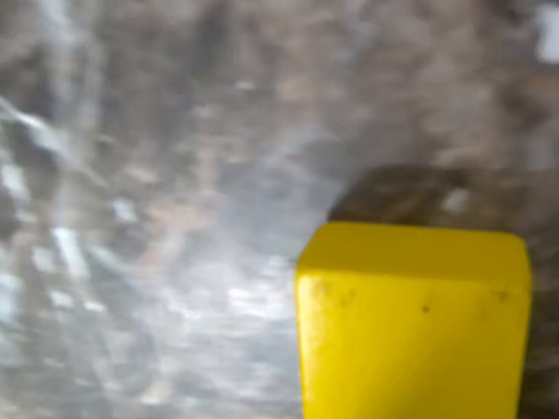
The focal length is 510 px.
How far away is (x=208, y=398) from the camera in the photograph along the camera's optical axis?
0.098 meters

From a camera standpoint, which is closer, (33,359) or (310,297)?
(310,297)

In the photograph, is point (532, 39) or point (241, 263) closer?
point (532, 39)

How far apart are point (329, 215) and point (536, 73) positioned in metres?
0.035

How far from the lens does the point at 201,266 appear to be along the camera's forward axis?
3.49 inches

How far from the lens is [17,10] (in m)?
0.086

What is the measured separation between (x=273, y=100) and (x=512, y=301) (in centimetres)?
4.2

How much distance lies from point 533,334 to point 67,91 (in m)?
0.078

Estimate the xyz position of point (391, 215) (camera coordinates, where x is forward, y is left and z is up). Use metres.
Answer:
(0.074, -0.017, -0.001)

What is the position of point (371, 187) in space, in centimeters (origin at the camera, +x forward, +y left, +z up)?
(7.4, -1.4, 0.3)

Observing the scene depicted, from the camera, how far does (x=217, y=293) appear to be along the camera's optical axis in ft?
0.293

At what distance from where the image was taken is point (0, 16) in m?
0.087

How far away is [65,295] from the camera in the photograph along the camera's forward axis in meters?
0.102

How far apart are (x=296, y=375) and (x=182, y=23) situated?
54 millimetres

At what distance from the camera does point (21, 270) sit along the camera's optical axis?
0.103m

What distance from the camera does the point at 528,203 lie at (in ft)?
0.217
